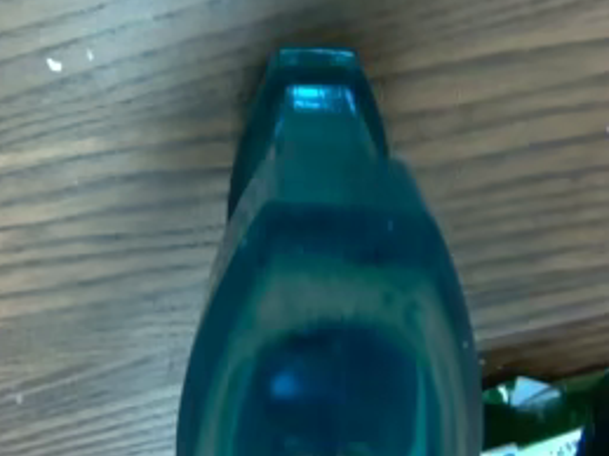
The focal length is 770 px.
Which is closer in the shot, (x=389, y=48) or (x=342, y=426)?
(x=342, y=426)

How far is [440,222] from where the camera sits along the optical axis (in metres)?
0.23

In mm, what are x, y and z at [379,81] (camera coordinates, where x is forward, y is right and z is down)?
(211, 20, -41)

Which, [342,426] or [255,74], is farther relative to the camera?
[255,74]

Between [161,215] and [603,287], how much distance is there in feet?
0.43

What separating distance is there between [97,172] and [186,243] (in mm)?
34

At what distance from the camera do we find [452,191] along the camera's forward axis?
22.4cm

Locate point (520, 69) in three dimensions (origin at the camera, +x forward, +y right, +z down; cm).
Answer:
(21.1, 5.8, -4.3)

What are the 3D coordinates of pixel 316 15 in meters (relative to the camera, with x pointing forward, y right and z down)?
(0.204, 0.003, -0.058)

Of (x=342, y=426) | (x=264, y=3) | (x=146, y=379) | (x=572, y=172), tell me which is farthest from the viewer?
(x=146, y=379)

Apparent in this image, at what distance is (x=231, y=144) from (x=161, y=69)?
0.096 ft

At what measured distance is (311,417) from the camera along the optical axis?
0.303 ft

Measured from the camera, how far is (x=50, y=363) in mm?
242

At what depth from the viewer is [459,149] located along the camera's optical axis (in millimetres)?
219

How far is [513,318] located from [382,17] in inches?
3.90

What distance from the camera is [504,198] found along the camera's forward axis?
0.738 feet

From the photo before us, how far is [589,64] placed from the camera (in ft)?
0.69

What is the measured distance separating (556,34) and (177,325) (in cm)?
13.8

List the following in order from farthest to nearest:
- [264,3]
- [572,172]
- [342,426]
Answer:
[572,172], [264,3], [342,426]

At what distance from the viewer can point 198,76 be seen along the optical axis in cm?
20.9

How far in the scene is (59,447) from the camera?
25.4 cm

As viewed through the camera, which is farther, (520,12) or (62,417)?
(62,417)
